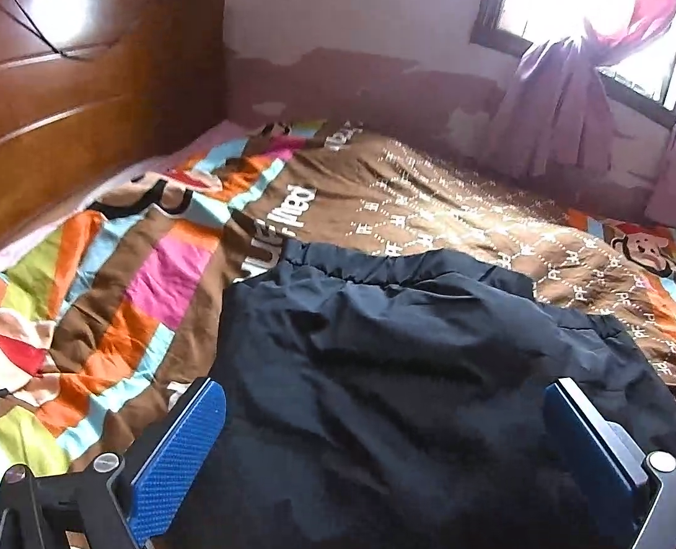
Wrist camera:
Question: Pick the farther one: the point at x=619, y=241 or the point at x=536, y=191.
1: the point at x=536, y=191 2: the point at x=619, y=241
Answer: 1

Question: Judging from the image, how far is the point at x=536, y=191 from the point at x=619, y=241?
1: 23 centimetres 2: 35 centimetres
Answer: 2

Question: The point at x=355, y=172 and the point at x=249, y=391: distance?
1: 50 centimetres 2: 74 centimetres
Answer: 2

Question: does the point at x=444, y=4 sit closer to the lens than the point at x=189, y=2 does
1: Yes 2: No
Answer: 2

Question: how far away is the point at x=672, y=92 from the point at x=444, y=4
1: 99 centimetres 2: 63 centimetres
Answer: 1

